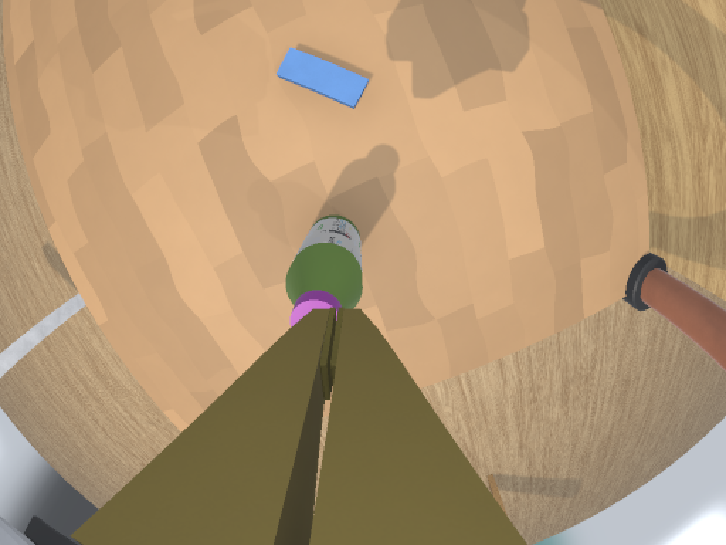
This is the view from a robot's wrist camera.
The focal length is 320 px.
the bottle near (326,268) z-depth - 0.20 meters
lens-to-pixel (648,361) distance - 1.39 meters
the block near (322,77) camera distance - 0.25 meters
viewer distance to pixel (512,479) - 1.72 meters
3D distance between the block near (322,77) and the bottle near (326,268) - 0.19 meters
point-to-point distance pixel (648,361)–pixel (532,312) - 1.95 meters
viewer distance to pixel (148,419) - 1.44 meters
